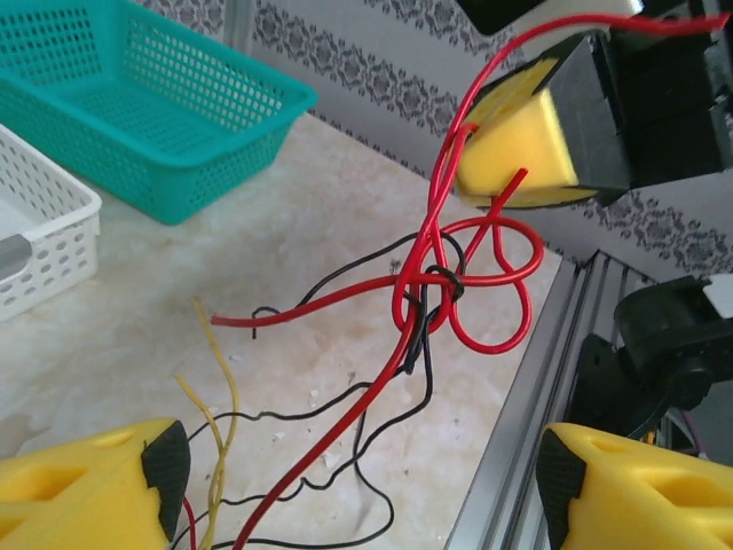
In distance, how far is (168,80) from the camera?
61.8cm

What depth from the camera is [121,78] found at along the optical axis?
63.7cm

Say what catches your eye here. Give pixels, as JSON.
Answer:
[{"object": "black strand", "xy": [426, 344]}]

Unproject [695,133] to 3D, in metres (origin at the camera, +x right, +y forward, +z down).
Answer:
(0.124, 0.164, -0.054)

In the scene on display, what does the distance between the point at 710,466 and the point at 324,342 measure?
0.359 metres

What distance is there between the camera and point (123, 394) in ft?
1.085

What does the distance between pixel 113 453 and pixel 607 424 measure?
447 millimetres

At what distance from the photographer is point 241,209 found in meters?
0.521

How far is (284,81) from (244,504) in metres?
0.473

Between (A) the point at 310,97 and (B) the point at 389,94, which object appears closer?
(A) the point at 310,97

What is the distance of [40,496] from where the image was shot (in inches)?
2.84

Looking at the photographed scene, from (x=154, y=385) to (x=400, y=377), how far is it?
0.207m

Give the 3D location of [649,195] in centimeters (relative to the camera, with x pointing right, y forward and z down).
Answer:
(40.4, 61.8, -11.6)

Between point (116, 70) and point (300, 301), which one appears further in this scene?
point (116, 70)

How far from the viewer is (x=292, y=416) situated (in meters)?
0.356

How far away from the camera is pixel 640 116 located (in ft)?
0.571

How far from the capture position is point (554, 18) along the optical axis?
0.626 ft

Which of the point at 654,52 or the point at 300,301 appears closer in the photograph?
the point at 654,52
